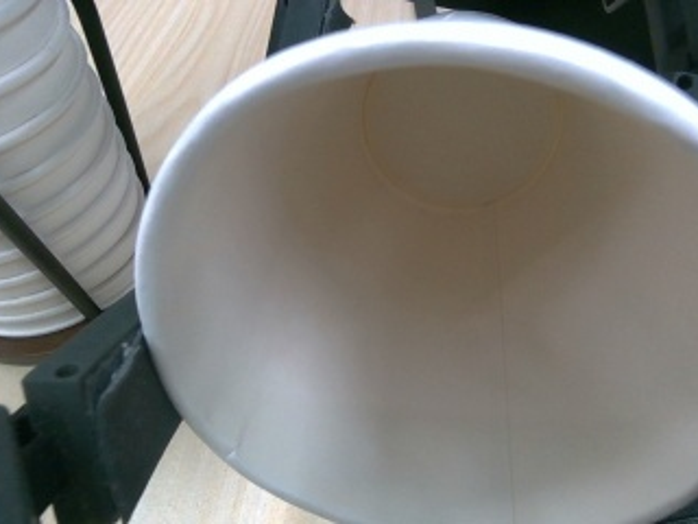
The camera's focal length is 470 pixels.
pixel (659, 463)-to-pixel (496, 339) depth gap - 4 cm
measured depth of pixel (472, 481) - 9 cm
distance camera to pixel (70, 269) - 18 cm
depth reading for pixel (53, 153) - 14 cm
